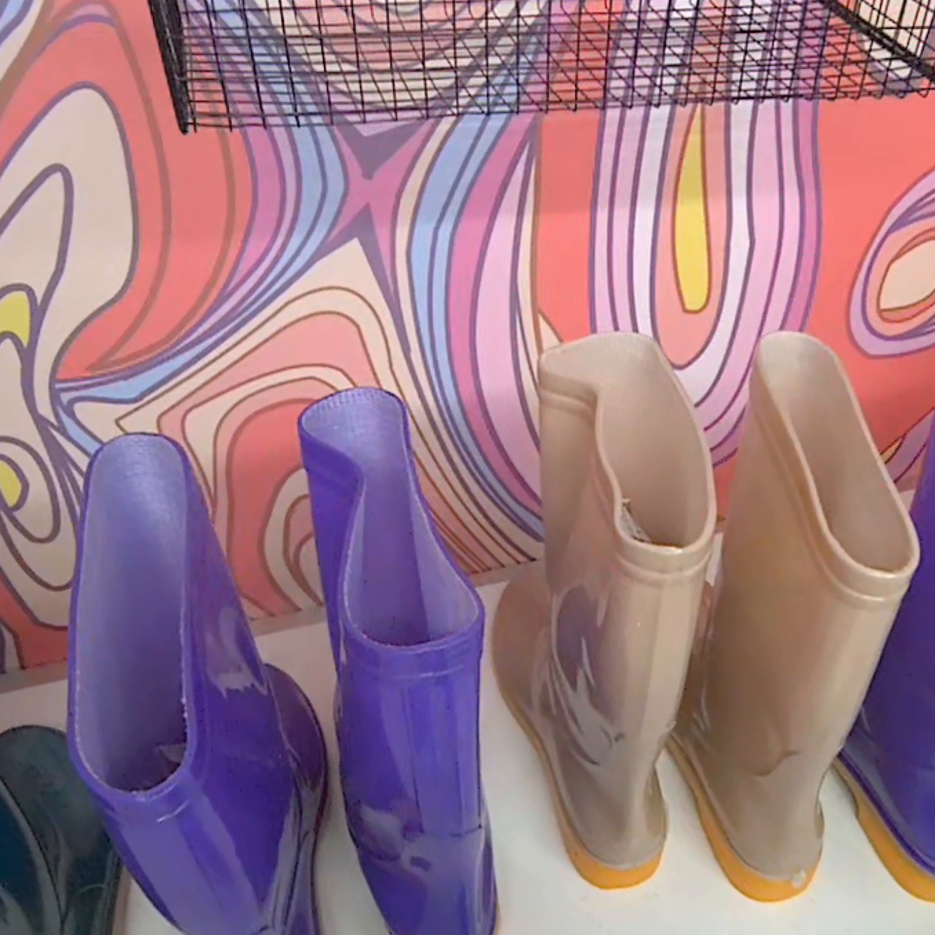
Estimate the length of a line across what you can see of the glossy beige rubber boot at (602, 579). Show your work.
Actual size ≈ 27.8 cm
Edges: (563, 833), (640, 335)
Size in the image = √((640 − 563)² + (833 − 335)²) = 504 px
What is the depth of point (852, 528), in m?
0.381
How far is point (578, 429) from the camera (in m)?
0.436
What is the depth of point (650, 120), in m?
0.605
